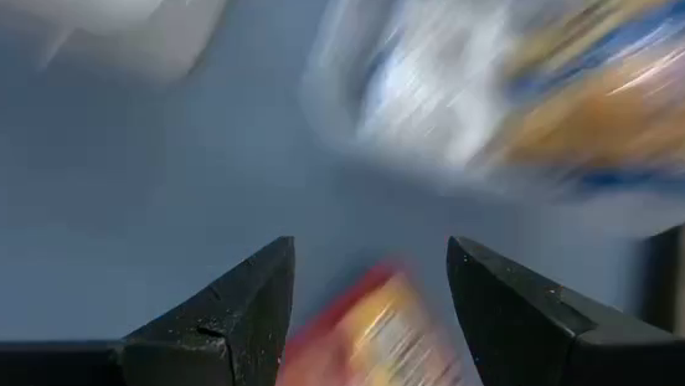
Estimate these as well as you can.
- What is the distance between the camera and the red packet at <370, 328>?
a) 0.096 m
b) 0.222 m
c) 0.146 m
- b
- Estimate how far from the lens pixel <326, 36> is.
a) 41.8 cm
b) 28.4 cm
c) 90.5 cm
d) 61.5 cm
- b
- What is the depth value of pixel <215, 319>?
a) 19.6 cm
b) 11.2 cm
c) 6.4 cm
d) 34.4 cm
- c
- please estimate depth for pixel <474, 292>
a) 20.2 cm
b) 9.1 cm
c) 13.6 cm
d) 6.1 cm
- b
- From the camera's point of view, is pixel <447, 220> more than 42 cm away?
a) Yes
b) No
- b
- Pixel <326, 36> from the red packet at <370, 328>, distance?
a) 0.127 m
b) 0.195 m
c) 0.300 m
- b
